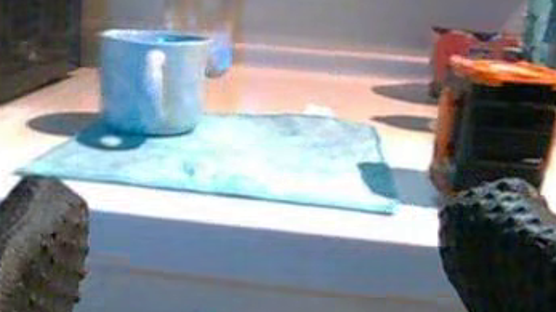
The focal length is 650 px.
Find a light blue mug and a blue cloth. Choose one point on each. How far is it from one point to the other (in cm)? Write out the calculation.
Light blue mug: at (153, 69), depth ≈ 45.5 cm
Blue cloth: at (302, 160), depth ≈ 44.0 cm
Offset in the image plane ≈ 12.2 cm
Depth offset = 45.5 - 44.0 = 1.5 cm
Straight-line distance = sqrt(offset in the image plane^2 + depth offset^2) = sqrt(12.2^2 + 1.5^2) = 12.3 cm
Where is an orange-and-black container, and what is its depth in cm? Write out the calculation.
Location: (497, 104)
Opposite edges: (438, 121), (554, 134)
Apparent size = sqrt((554 - 438)^2 + (134 - 121)^2) = 117 px
True size ≈ 6.5 cm
Depth = focal length * true size / apparent size = 650 * 6.5 / 117 = 36.1 cm
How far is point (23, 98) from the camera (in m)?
0.589
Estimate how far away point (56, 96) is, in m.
0.605
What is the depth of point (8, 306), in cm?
7.1
